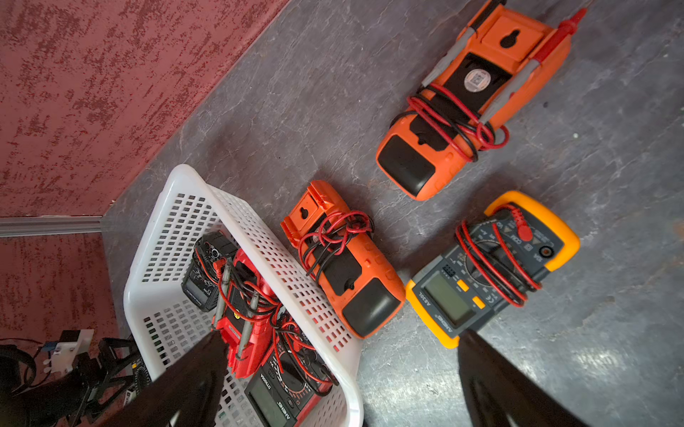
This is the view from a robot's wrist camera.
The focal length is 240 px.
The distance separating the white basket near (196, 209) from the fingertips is 34.9 centimeters.
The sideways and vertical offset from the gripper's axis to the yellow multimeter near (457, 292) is 10.9 centimeters right and 7.7 centimeters down.
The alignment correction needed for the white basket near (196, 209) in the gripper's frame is 21.9 centimeters left and 7.6 centimeters down.
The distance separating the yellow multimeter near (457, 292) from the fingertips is 17.0 centimeters.
